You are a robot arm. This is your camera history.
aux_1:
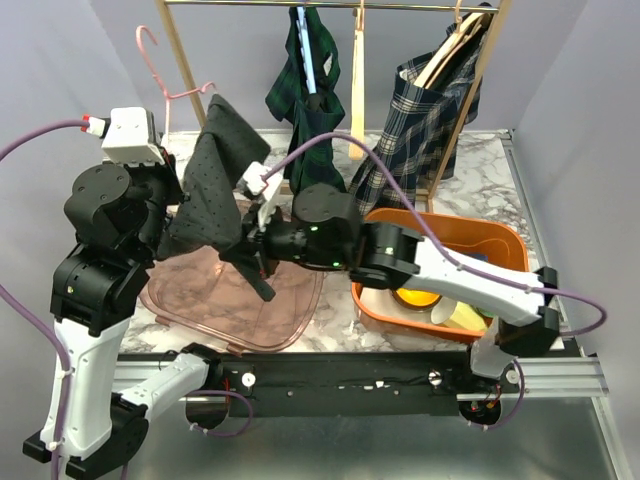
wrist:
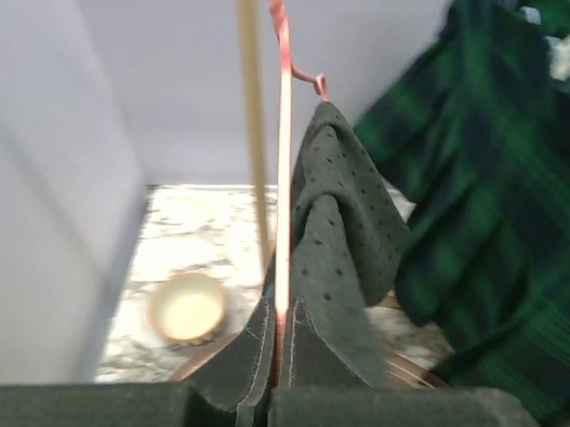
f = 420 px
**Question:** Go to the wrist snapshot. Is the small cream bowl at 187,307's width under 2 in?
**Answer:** Nope

